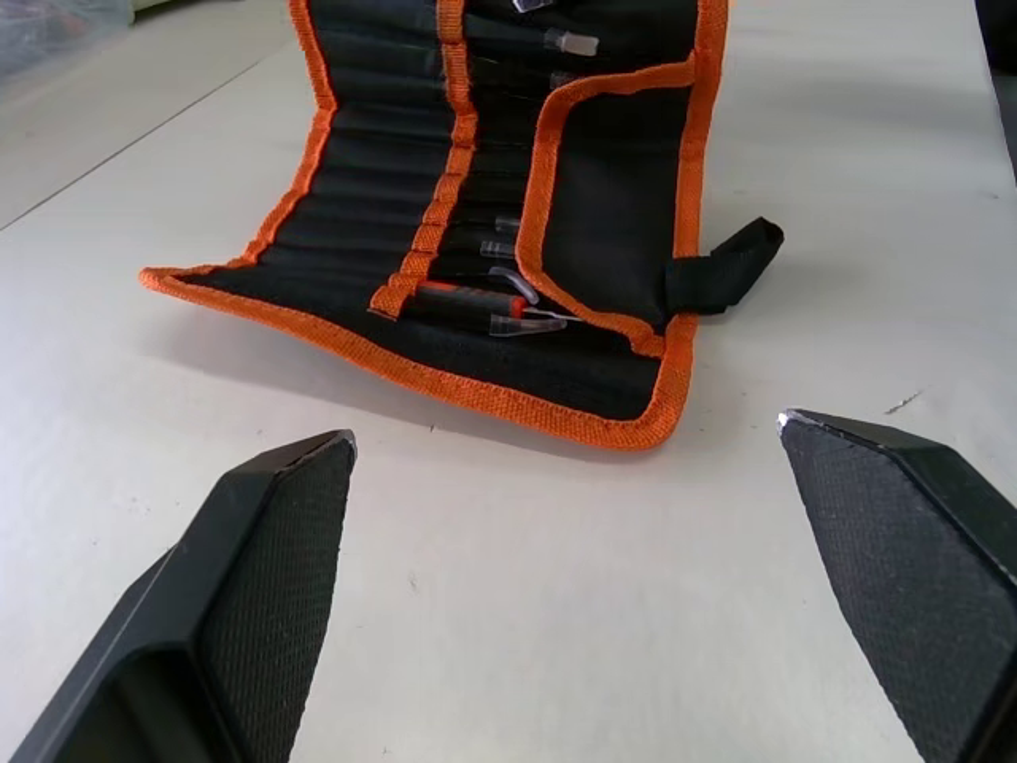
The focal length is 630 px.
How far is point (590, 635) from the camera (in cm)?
13.6
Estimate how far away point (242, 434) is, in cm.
17.4
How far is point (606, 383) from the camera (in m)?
0.185
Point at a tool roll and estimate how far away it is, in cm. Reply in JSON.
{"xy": [482, 234], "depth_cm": 22.8}
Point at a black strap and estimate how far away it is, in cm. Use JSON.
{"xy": [711, 285], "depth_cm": 20.7}
